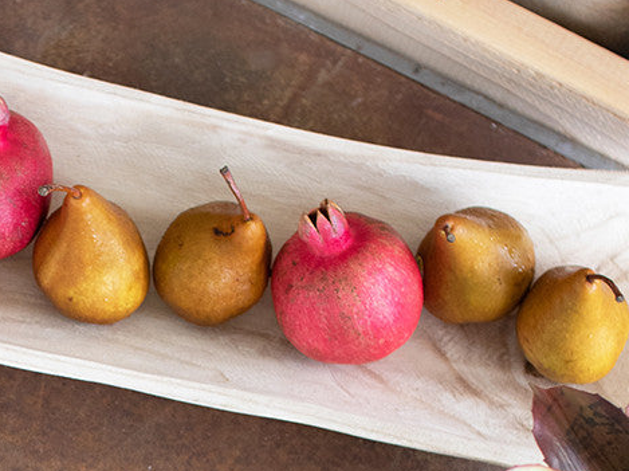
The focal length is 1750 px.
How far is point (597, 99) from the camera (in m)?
1.096
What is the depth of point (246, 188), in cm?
107.2
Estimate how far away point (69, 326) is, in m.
1.050
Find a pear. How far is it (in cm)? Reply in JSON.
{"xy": [212, 259], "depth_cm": 101.2}
